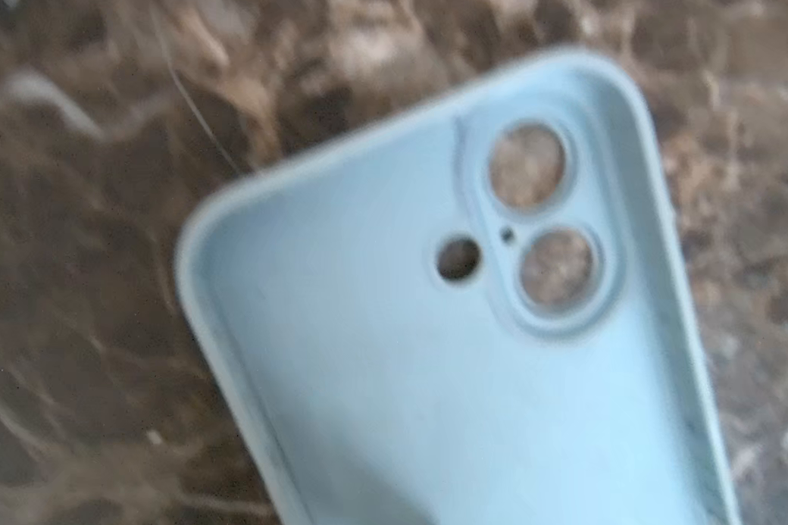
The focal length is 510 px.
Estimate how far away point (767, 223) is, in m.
0.093
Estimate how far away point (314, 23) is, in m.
0.081
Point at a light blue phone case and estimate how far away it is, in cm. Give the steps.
Location: (476, 423)
Edge pixels: (267, 487), (710, 389)
Size in pixels = √((710 - 267)² + (487 - 389)²) = 454 px
Physical size ≈ 8.6 cm
Distance from the camera = focal length × physical size / size in pixels = 510 × 8.6 / 454 = 9.7 cm
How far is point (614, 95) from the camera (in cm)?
8.7
